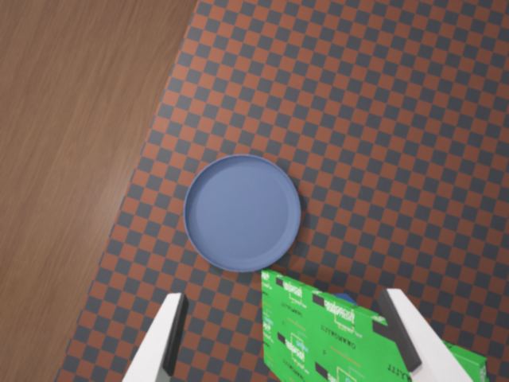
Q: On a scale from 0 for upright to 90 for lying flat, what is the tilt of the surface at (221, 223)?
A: around 90°
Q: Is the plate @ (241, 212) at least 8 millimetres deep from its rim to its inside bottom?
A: yes
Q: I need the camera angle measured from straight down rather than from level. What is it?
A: around 4°
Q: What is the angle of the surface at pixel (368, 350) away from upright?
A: around 29°
